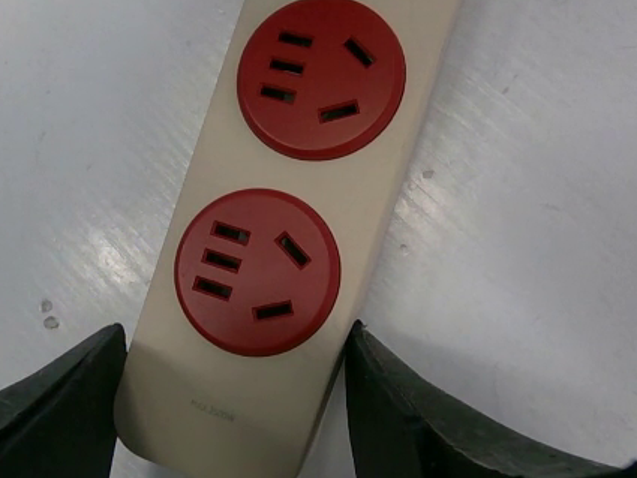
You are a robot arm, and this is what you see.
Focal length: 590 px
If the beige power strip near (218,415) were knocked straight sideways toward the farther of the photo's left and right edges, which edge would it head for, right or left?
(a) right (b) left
(a) right
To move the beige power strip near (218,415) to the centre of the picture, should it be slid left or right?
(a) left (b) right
(b) right
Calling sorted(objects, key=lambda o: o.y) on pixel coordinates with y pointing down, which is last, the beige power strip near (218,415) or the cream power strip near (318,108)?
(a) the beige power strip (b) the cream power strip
(a) the beige power strip
